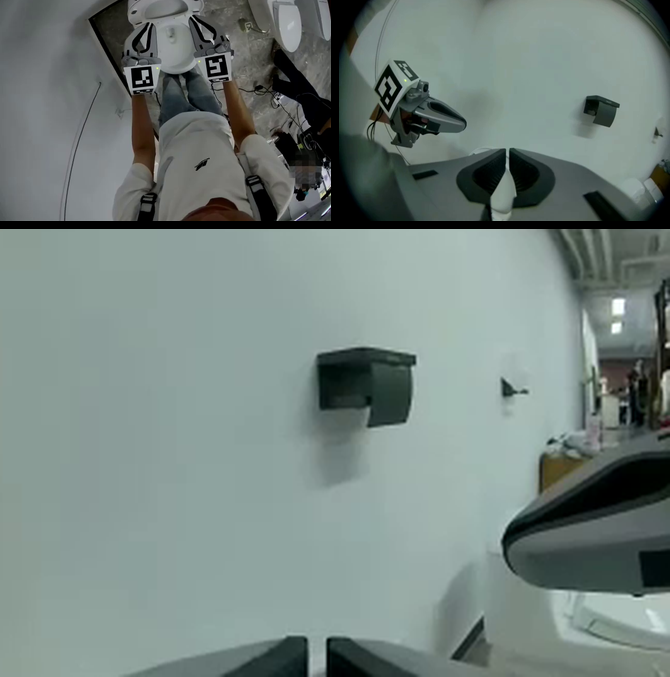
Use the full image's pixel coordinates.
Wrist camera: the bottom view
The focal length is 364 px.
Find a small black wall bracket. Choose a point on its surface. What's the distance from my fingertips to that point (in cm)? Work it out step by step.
Where the fingertips would meet: pixel (331, 628), depth ~ 11.0 cm
Small black wall bracket: pixel (371, 382), depth ~ 57.3 cm
Ahead = object depth - fingertip depth = 57.3 - 11.0 = 46.3 cm
Right of the fingertips ~ 9.6 cm
Down from the fingertips ~ -17.8 cm
Total distance = sqrt(ahead**2 + right**2 + down**2) = sqrt(46.3**2 + 9.6**2 + (-17.8)**2) = 50.5 cm
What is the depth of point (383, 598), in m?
0.83
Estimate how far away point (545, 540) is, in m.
0.14
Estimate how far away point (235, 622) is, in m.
0.54
